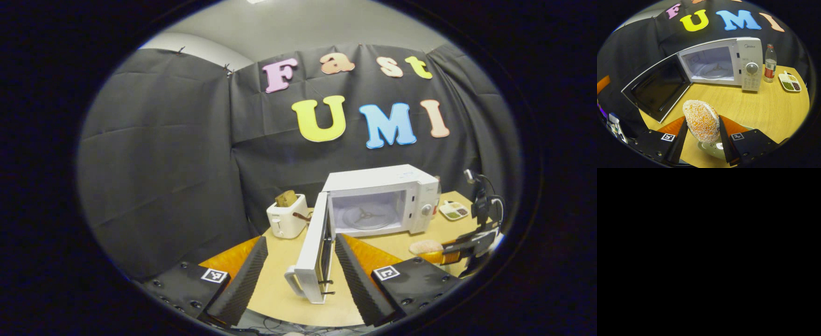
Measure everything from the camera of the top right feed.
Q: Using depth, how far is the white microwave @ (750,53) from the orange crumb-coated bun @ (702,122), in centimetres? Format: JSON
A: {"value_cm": 24.2}
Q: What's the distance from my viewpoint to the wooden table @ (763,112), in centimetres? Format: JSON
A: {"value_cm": 20.3}
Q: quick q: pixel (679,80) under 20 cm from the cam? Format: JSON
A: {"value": false}
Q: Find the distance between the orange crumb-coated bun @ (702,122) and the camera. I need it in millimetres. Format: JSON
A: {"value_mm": 106}
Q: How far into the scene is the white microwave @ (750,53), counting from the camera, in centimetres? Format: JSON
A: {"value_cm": 19.1}
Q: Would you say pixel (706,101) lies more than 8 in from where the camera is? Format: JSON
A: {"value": true}
